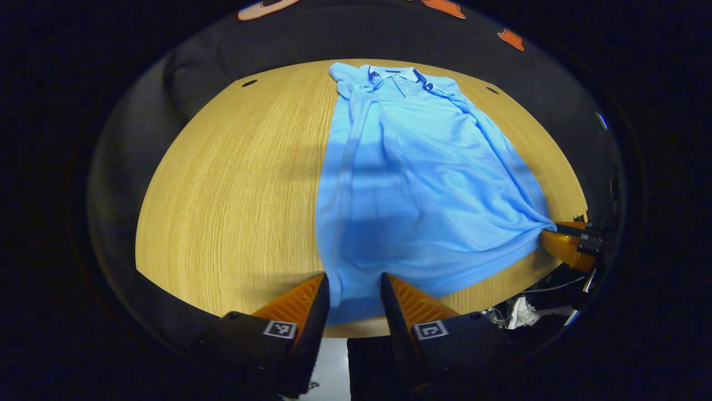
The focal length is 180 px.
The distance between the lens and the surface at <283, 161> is 0.209 m.
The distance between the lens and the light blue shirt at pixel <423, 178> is 0.179 m.
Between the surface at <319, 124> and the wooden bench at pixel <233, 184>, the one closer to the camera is the wooden bench at pixel <233, 184>.
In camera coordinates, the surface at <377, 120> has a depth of 0.229 m.
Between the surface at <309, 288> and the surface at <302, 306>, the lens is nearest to the surface at <302, 306>.
